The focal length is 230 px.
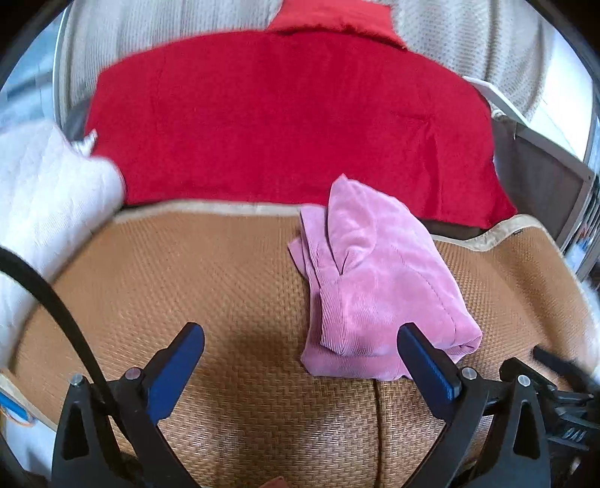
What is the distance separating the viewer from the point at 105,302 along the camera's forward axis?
26.9cm

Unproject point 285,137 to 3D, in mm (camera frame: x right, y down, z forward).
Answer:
(-34, -260, 446)

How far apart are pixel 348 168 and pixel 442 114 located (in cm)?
28.5

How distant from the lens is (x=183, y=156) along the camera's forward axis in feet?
1.492

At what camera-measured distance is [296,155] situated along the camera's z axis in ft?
1.525

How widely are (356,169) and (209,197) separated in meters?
0.336

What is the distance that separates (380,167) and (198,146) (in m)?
0.415

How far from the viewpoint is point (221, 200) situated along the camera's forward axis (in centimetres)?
49.0

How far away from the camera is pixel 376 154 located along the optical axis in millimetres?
459

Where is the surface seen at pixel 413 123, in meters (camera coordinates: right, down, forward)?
(0.253, -0.308, 0.415)

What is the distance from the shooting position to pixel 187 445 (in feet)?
0.500

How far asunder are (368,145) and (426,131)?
153 millimetres

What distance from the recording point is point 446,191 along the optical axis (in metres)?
0.492

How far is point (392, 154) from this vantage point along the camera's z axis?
45.7cm
